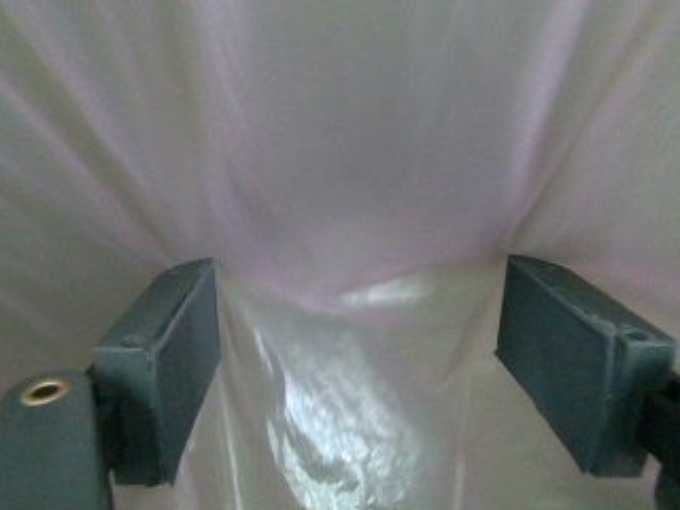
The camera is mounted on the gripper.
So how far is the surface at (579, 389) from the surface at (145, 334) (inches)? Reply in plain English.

In the real scene, the surface at (579, 389) and the surface at (145, 334) are separated by 2.8in, point to point.

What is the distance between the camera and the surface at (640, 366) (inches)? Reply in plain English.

From the lens, the surface at (640, 366) is about 2.7in away.

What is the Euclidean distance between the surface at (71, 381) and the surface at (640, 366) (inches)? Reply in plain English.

Measured point to point, the surface at (71, 381) and the surface at (640, 366) are 3.2in apart.

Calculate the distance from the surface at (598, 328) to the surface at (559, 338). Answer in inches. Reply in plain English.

The real-world distance between the surface at (598, 328) and the surface at (559, 338) is approximately 0.4in.

